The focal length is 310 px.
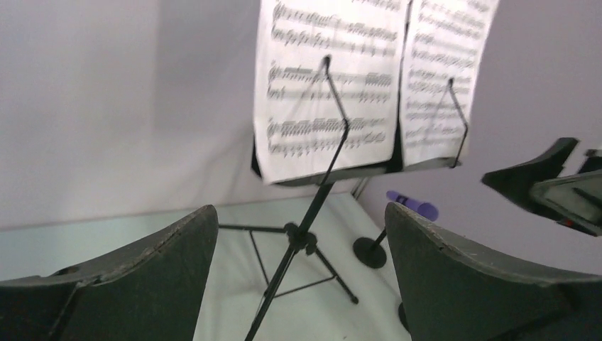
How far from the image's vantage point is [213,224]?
0.141 metres

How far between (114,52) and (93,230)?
40.6 cm

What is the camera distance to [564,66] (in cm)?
67.7

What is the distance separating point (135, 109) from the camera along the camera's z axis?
1.934 ft

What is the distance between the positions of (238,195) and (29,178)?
0.464 meters

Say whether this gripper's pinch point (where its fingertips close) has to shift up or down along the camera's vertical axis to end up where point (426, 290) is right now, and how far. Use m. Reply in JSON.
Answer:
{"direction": "down", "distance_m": 0.021}

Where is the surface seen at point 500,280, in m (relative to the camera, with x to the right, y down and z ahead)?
(0.040, 0.022, 0.061)

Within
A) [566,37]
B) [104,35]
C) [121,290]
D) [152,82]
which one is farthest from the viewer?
[566,37]

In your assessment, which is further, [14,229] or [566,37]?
[566,37]

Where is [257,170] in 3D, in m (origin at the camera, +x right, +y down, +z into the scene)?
(-0.043, -0.001, 0.288)

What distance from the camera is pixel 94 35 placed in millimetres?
484

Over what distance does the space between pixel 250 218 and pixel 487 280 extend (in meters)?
0.853

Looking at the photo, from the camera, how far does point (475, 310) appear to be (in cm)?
7.0

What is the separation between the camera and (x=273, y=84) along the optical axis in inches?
11.01

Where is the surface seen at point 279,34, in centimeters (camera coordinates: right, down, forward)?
(-2.1, -12.1, 26.8)

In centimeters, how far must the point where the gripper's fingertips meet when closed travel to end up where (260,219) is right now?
77.3

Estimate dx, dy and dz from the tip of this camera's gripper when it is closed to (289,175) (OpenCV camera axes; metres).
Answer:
(-0.012, -0.013, 0.155)

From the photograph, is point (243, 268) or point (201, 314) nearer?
point (201, 314)

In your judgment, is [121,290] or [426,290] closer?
[121,290]

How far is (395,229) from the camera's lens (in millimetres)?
130

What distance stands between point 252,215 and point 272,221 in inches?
2.44

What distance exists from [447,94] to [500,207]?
49.7cm

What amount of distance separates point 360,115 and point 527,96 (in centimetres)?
62.1

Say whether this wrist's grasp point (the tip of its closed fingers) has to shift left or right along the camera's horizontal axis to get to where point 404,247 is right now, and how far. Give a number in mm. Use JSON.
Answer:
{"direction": "right", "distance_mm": 41}

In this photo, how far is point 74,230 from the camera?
666 mm

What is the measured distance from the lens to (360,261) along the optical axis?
2.998 feet

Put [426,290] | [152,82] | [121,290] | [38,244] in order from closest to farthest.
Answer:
1. [121,290]
2. [426,290]
3. [152,82]
4. [38,244]
